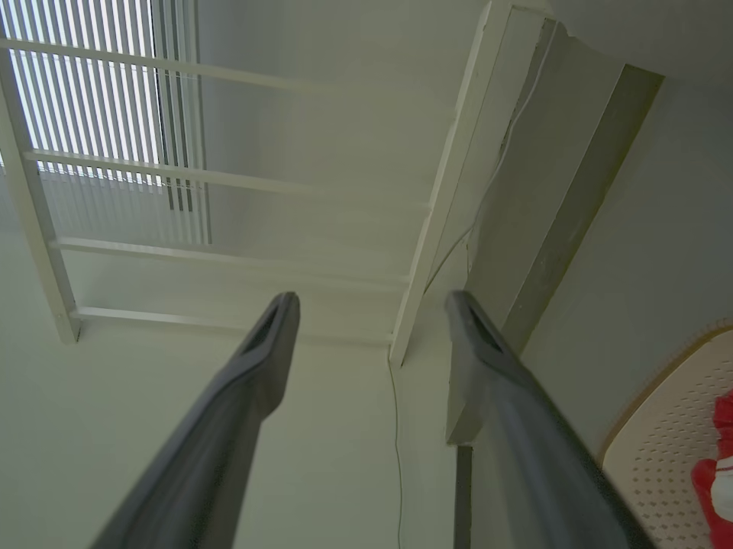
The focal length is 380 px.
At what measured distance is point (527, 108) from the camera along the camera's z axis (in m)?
0.787

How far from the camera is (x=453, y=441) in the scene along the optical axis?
1.010 m

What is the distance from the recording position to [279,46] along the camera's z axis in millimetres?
759

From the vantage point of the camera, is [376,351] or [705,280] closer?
[705,280]

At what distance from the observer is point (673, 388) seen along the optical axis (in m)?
0.356

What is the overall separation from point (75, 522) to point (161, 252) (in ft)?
2.156

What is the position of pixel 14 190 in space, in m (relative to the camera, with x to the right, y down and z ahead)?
(-0.691, -0.166, 0.699)

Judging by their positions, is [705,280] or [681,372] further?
[705,280]

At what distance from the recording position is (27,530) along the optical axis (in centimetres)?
79.2

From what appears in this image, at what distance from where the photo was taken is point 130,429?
34.78 inches

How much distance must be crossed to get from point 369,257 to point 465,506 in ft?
2.350

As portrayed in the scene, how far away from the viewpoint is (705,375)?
13.69 inches

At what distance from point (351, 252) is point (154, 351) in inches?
22.42

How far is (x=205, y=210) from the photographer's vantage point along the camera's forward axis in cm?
94.9

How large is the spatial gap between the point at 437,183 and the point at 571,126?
24.9cm

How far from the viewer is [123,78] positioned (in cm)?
71.3

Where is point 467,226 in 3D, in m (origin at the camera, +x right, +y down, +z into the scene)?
(0.277, -0.131, 1.020)

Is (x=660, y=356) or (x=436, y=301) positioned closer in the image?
(x=660, y=356)

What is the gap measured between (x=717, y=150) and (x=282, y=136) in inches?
30.66

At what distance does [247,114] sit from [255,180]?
0.217 meters

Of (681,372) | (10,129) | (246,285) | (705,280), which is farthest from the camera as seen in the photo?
(246,285)

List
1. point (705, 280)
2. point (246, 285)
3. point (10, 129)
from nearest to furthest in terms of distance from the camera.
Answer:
point (705, 280), point (10, 129), point (246, 285)

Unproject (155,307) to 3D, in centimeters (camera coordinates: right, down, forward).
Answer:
(-54.0, 8.6, 94.4)
